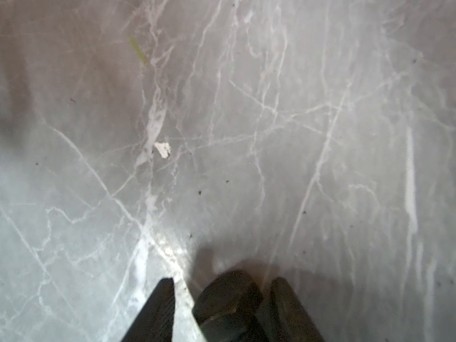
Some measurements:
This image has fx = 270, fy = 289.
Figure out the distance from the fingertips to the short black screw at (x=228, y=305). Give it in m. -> 0.012
